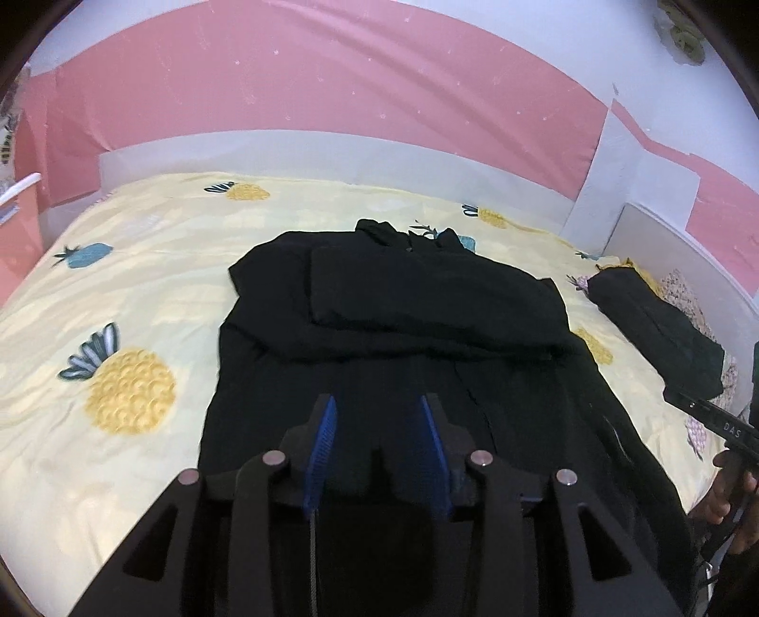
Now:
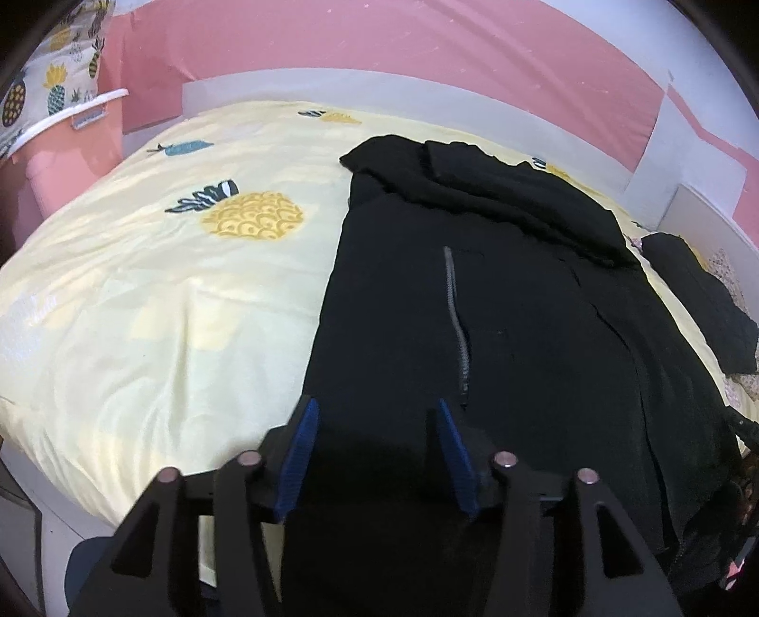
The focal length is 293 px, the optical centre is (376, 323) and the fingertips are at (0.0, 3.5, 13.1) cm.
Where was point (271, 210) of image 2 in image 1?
[143, 387]
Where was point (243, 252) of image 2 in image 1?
[121, 458]
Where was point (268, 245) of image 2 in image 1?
[142, 445]
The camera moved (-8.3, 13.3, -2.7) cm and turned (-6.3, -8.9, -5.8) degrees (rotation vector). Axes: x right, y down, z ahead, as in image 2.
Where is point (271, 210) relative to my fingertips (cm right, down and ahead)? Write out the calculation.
Match in image 1: (143, 387)
Lens distortion: too large to triangulate
Estimated depth ~ 28.3 cm
Right of the camera ~ -11.3 cm
Down from the camera ~ -12.2 cm
From the fingertips = (right, down, depth) - fingertips = (-11.3, -12.2, 28.3) - (0.0, 3.5, 13.1) = (-11.3, -15.7, 15.2) cm
Between the fingers? no
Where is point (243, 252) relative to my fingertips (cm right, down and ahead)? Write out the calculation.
Match in image 1: (121, 458)
Lens distortion: too large to triangulate
Estimated depth ~ 22.7 cm
Right of the camera ~ -11.4 cm
Down from the camera ~ -6.1 cm
From the fingertips = (right, down, depth) - fingertips = (-11.4, -6.1, 22.7) - (0.0, 3.5, 13.1) = (-11.4, -9.6, 9.6) cm
Between the fingers? no
